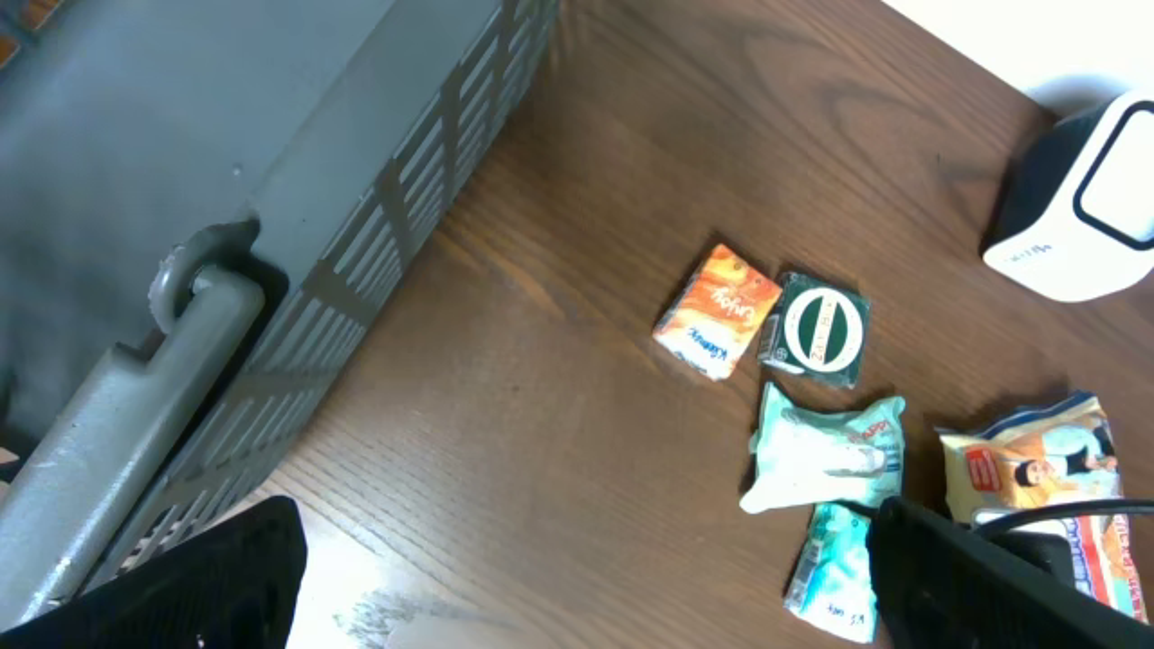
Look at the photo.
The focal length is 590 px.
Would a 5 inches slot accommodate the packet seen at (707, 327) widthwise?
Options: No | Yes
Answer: Yes
